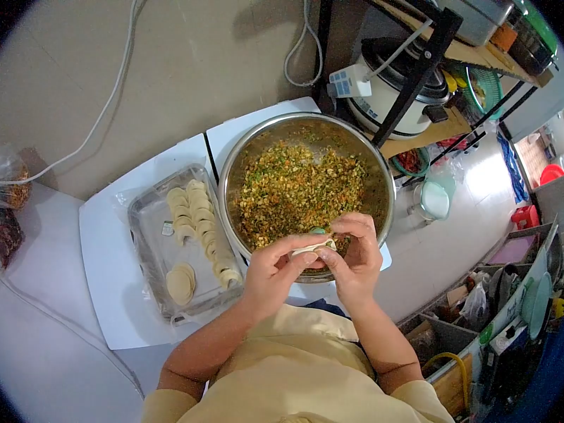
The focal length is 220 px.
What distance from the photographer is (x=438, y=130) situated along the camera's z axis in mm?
542

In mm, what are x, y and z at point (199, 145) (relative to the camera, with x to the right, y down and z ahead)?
(-238, -192, 572)

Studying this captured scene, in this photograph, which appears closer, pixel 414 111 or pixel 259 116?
pixel 414 111

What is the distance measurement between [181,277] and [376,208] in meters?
0.487

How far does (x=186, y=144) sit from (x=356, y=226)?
0.555 metres

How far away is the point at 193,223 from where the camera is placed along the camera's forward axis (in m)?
0.502

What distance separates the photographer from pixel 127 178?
21.15 inches

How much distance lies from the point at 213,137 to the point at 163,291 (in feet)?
1.421

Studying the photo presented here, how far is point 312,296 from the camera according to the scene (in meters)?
0.473

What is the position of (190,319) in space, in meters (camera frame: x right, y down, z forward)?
(-0.210, 0.245, 0.418)

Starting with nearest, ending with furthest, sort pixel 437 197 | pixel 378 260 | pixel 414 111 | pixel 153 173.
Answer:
pixel 378 260 → pixel 414 111 → pixel 153 173 → pixel 437 197

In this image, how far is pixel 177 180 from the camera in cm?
51.5

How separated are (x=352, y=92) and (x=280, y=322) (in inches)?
19.53

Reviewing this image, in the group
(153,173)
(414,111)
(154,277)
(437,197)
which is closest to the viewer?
(414,111)

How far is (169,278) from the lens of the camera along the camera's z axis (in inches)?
18.75

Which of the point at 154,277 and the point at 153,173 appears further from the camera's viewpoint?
the point at 153,173

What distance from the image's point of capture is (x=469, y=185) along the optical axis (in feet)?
5.006

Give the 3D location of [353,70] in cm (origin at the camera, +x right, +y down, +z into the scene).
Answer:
(14.5, -29.1, 35.9)

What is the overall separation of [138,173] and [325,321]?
63.6cm

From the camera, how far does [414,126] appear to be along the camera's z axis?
0.437 meters

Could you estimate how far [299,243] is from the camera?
0.800ft

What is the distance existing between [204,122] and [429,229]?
154.1cm

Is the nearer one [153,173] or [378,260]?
[378,260]
